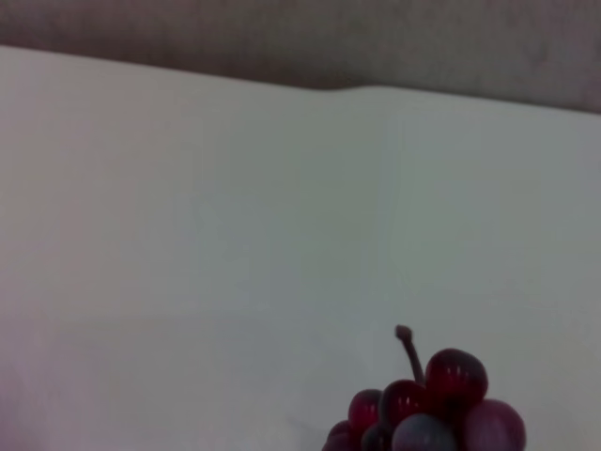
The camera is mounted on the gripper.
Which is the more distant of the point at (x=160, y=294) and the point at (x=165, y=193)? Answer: The farther one is the point at (x=165, y=193).
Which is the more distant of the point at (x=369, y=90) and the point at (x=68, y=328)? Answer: The farther one is the point at (x=369, y=90).
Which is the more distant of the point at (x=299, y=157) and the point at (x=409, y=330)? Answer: The farther one is the point at (x=299, y=157).
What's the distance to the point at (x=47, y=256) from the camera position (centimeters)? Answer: Maybe 32.5 centimetres.
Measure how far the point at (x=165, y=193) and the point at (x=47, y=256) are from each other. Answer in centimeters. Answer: 8.4 centimetres
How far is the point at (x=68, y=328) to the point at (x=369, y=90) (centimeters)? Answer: Around 32.5 centimetres.
